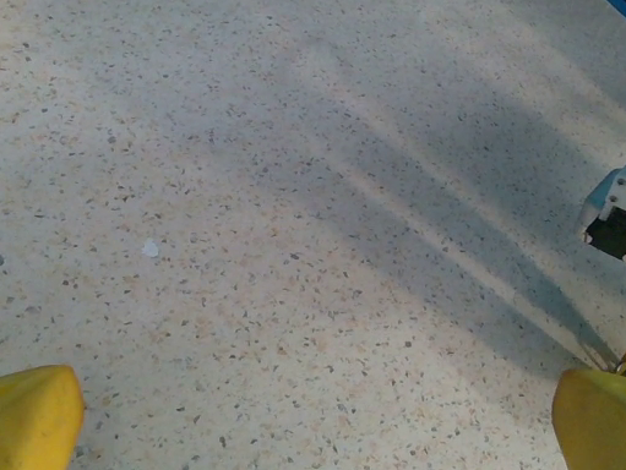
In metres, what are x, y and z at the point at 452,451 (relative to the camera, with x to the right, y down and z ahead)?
(0.066, 0.101, 0.226)

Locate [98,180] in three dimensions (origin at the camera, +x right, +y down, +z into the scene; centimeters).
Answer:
(-11.0, -2.8, 24.1)

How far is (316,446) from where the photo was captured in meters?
0.208

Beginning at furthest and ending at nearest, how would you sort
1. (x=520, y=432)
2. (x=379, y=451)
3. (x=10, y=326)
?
(x=520, y=432) → (x=379, y=451) → (x=10, y=326)

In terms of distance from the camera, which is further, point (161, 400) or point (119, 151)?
point (119, 151)

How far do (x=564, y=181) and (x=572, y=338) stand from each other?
136 mm

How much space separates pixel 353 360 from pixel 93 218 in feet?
0.473

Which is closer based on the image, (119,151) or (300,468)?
(300,468)

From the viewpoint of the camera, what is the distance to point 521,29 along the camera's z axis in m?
0.481

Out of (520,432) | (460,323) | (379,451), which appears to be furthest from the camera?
(460,323)

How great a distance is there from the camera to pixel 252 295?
236 millimetres

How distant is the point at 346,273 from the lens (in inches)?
10.21

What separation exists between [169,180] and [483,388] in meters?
0.198

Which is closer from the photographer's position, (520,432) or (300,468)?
(300,468)

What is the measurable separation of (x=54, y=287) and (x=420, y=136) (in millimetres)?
250

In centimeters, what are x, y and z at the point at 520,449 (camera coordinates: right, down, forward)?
(10.2, 10.6, 23.7)

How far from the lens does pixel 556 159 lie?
378 millimetres

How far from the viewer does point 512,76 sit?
42.5 cm

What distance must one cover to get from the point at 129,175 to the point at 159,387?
111 millimetres

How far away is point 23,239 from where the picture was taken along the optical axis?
0.214 meters

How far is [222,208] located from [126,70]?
11.2cm

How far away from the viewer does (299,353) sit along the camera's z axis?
0.747 ft

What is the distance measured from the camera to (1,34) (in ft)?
0.886
